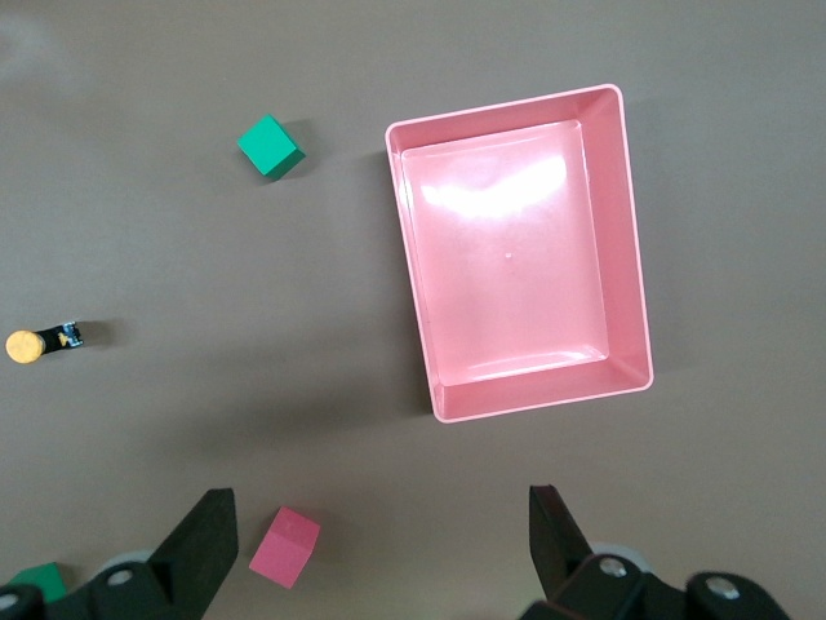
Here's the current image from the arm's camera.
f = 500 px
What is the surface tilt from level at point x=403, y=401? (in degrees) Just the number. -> 0
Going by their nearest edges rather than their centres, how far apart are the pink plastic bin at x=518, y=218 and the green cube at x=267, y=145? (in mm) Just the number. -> 103
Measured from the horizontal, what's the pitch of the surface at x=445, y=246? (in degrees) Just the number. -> 0
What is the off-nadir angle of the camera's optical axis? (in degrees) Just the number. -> 9
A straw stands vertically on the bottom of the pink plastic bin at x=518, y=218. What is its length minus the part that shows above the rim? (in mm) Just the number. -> 85
